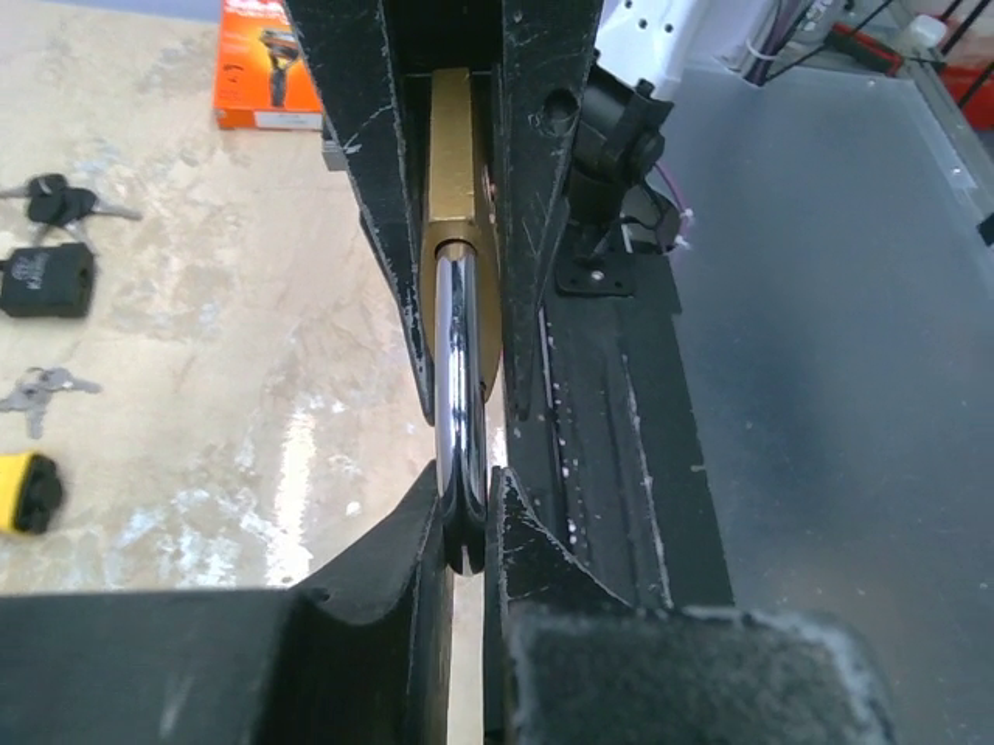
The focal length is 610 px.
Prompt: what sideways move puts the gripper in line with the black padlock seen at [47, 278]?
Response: Left by 31.4 centimetres.

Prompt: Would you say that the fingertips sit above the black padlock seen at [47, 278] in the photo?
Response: No.

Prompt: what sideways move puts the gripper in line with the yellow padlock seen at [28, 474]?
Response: Left by 27.4 centimetres.

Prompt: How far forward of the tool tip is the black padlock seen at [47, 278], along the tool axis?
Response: Approx. 25.4 centimetres.

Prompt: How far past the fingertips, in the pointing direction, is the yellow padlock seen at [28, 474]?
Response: Approx. 11.5 centimetres.

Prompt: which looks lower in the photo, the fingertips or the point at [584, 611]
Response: The point at [584, 611].

